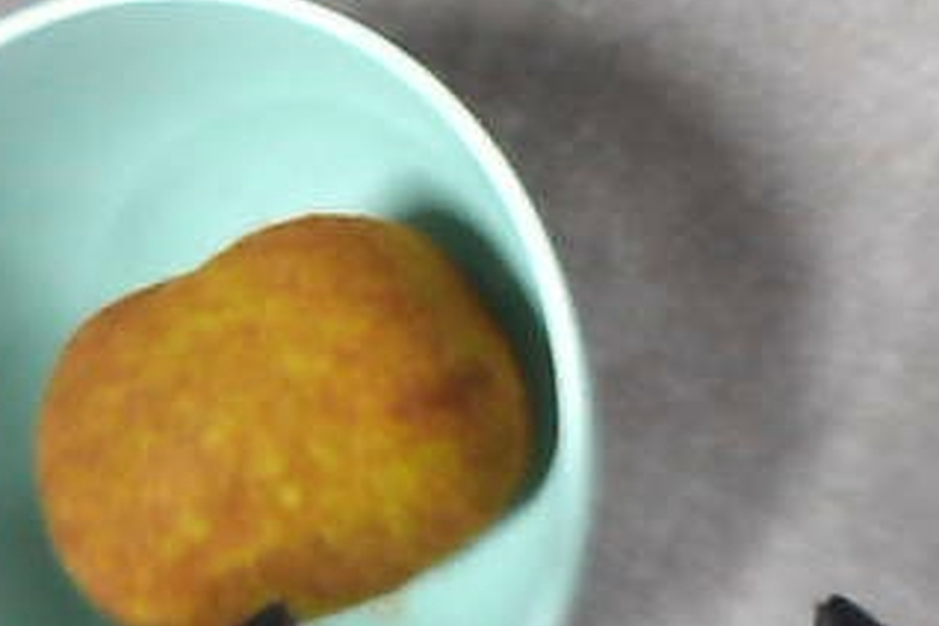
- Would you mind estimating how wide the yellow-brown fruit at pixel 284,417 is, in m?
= 0.069
